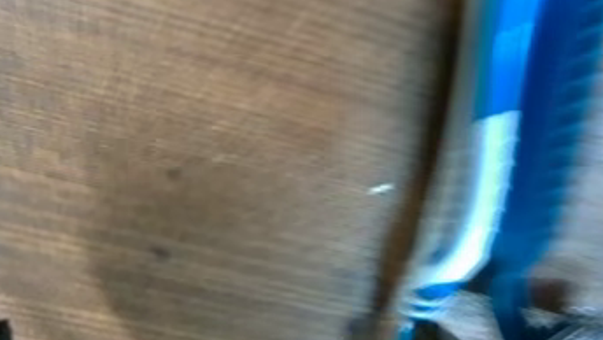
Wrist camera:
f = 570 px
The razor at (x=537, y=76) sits 10 cm from the camera.
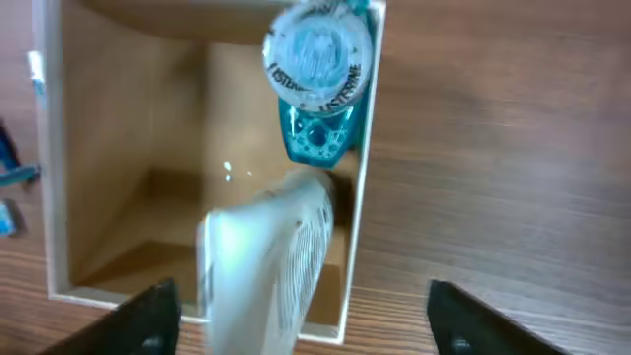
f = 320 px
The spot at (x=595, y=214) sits 26 cm from the camera.
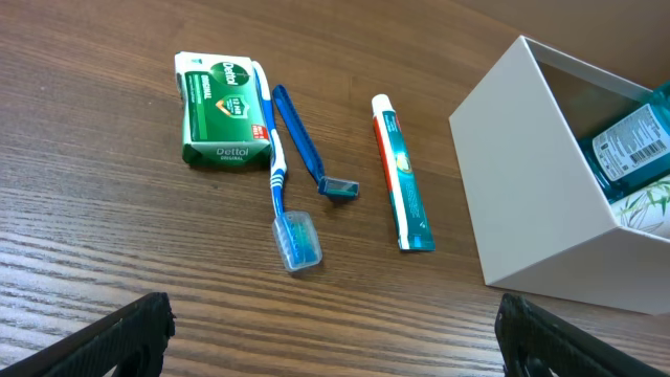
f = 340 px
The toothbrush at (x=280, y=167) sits 24 cm from the camera.
